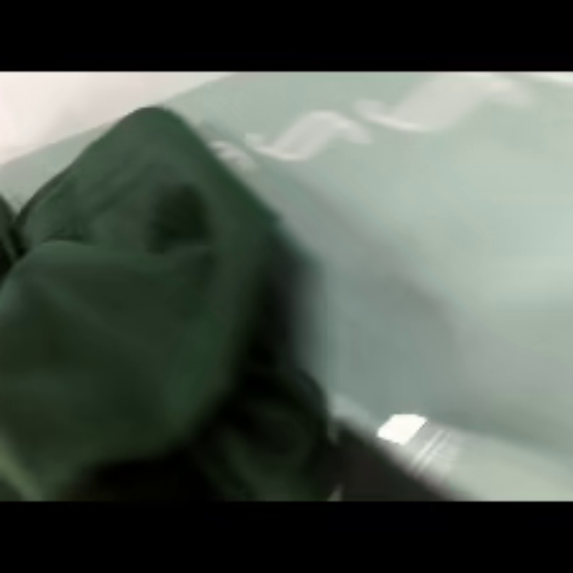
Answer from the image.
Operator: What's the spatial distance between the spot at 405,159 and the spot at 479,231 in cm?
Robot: Looks like 2.4cm.
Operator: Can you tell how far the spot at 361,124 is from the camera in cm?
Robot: About 14.4cm.
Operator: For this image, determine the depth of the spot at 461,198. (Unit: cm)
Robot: Somewhere near 13.3cm.
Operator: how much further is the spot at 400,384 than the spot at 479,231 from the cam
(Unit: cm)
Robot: Just about 3.6cm.
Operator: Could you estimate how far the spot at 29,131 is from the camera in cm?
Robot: It's roughly 25.2cm from the lens.
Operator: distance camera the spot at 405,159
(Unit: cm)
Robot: 13.9cm.
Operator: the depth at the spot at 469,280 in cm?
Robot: Around 14.1cm.
